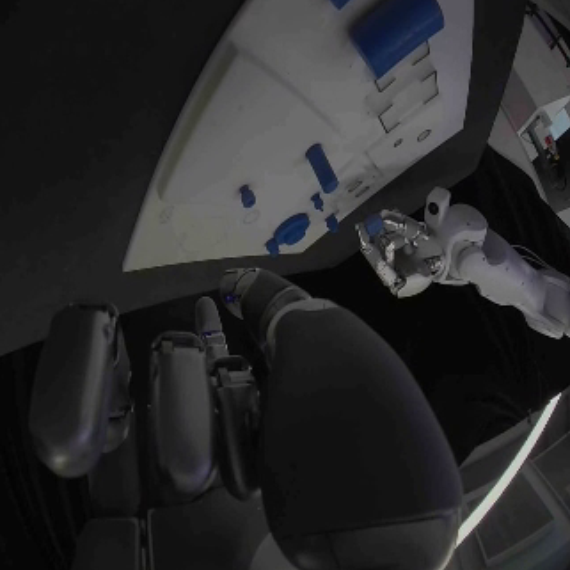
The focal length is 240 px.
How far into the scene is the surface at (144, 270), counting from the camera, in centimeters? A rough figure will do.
Roughly 29 centimeters.
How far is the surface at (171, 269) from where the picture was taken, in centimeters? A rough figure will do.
Roughly 33 centimeters.
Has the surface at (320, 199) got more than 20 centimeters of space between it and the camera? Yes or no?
Yes.
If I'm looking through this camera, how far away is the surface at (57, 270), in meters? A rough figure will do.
Roughly 0.18 meters.
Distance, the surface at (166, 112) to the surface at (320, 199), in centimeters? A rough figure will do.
Roughly 24 centimeters.
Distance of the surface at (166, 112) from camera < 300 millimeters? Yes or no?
Yes.
